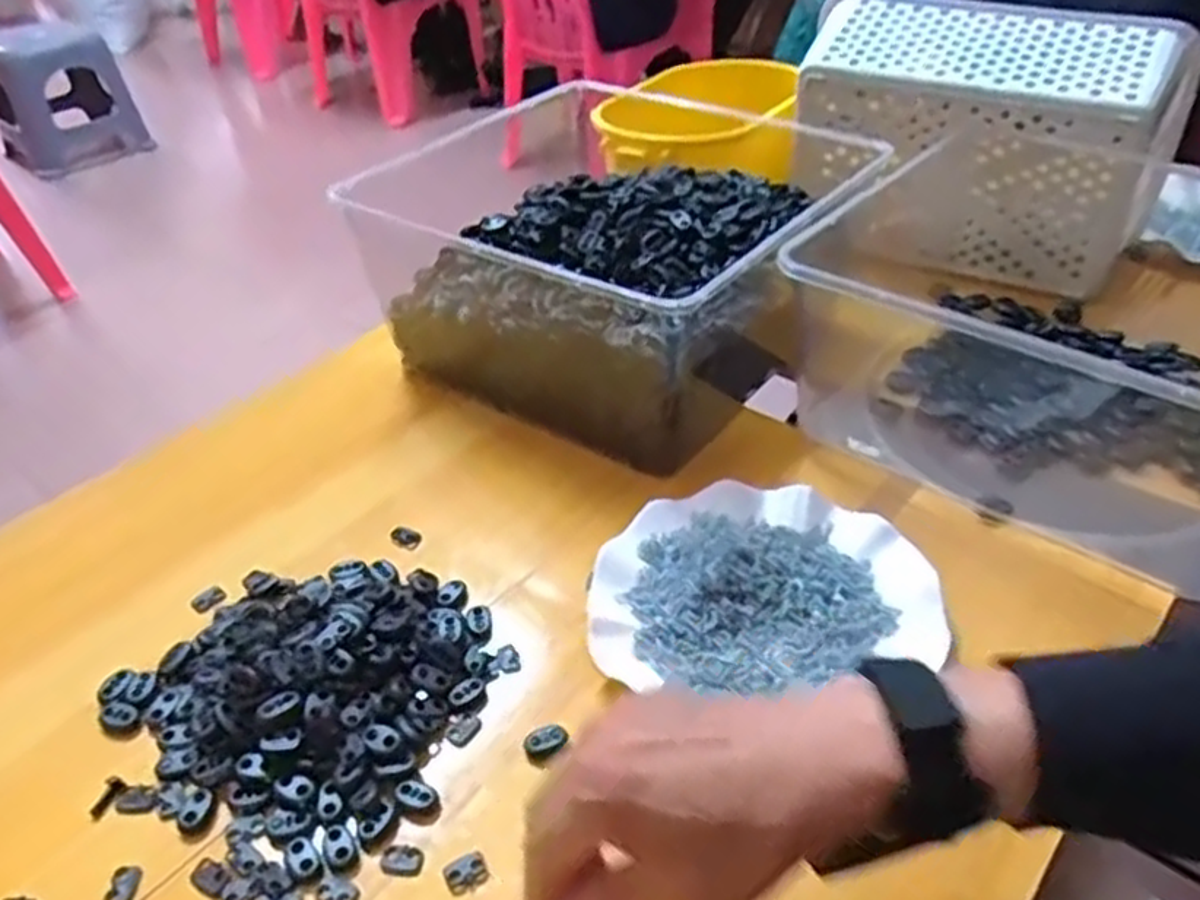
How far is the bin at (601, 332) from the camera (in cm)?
68.3
